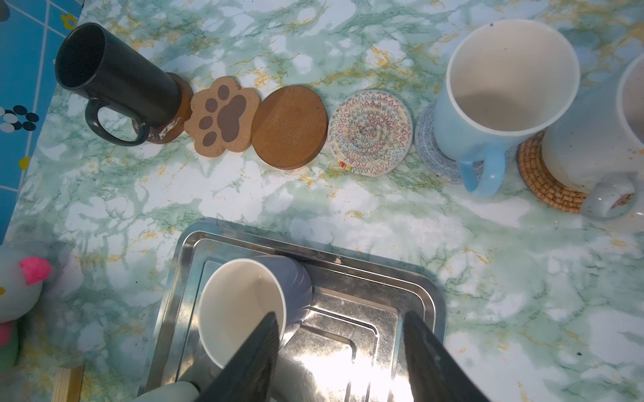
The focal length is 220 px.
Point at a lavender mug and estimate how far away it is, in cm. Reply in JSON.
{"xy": [296, 285], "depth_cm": 22.4}
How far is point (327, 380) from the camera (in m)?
0.25
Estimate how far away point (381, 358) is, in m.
0.24
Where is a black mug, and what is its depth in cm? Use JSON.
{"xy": [114, 73], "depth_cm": 26.7}
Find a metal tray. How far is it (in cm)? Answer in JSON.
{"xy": [365, 289], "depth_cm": 25.8}
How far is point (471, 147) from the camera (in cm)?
19.3
